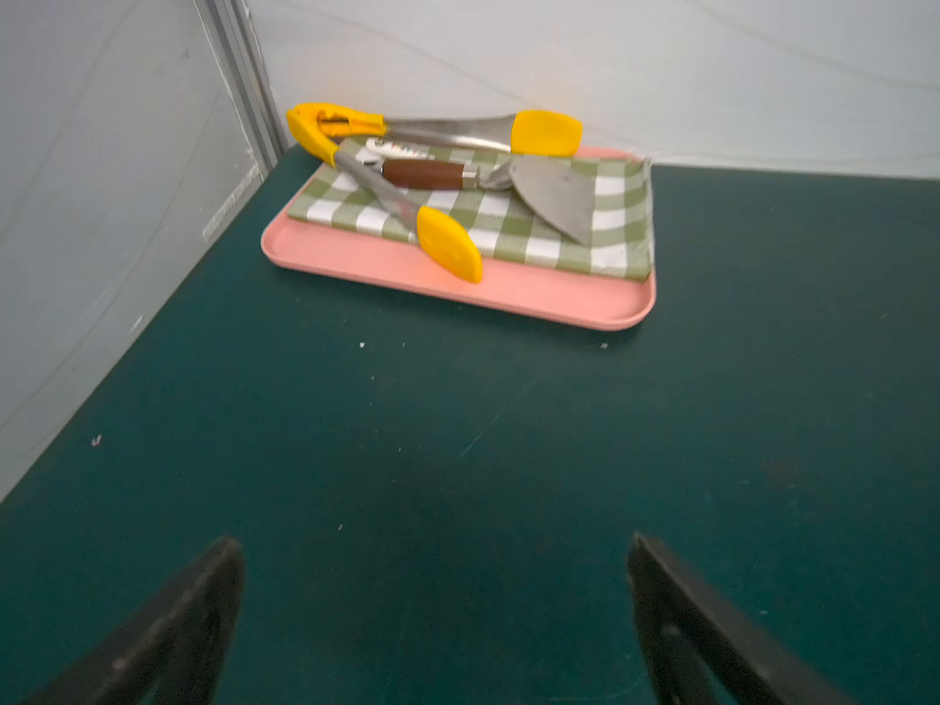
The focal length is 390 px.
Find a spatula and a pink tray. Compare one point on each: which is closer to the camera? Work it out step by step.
Spatula: at (547, 188), depth ≈ 33.0 cm
Pink tray: at (488, 292), depth ≈ 27.7 cm
Compare the depths: 27.7 < 33.0
Closer to the camera: pink tray
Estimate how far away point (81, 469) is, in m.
0.230
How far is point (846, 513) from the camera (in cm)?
18.9
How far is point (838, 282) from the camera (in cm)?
28.3
